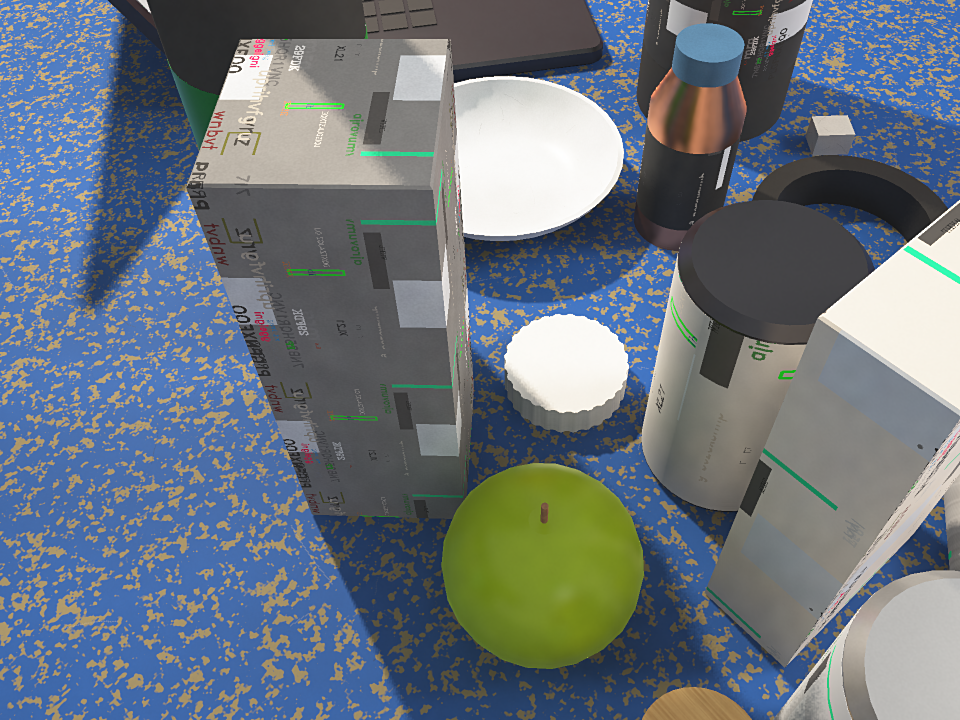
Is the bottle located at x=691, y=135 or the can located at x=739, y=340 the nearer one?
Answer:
can
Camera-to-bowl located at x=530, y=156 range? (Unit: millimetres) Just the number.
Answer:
519
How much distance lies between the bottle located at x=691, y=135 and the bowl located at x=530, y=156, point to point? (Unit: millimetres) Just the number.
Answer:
124
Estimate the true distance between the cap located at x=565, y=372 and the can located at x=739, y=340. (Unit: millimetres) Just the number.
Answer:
126
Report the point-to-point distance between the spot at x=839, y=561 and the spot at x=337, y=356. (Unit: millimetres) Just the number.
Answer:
170
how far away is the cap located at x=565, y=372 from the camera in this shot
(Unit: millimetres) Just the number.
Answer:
410
